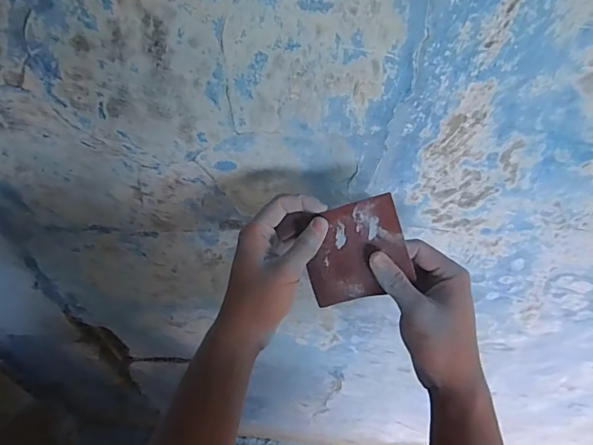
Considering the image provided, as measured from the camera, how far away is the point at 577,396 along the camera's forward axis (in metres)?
0.931

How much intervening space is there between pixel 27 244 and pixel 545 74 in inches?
25.44

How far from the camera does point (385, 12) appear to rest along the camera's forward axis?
0.328 m

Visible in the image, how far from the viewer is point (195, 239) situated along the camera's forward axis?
585 millimetres

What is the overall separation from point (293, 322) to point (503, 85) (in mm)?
503

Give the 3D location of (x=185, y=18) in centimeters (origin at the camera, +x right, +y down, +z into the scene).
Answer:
(-8.6, -15.8, 34.6)

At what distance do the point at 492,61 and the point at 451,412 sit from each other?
0.939 feet

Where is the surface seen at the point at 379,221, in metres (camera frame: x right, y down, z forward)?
(0.075, -0.001, 0.401)

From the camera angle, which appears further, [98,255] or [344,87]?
[98,255]

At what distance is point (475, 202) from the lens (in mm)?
479

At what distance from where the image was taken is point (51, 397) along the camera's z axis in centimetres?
123.0

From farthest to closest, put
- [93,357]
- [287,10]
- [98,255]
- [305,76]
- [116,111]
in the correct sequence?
[93,357]
[98,255]
[116,111]
[305,76]
[287,10]

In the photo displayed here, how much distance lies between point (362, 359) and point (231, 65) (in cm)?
63.3

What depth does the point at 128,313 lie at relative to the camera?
78.2 centimetres

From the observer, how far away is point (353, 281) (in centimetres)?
41.8

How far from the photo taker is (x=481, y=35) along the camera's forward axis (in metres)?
0.335

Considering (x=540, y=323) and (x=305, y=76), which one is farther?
(x=540, y=323)

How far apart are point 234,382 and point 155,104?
26.1 cm

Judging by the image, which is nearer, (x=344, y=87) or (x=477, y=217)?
(x=344, y=87)

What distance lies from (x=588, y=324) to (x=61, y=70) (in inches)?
29.87

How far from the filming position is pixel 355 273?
415 mm

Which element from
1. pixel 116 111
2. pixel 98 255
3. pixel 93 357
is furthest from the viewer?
pixel 93 357

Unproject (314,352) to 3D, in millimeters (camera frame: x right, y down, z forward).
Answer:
(34, 245, 839)
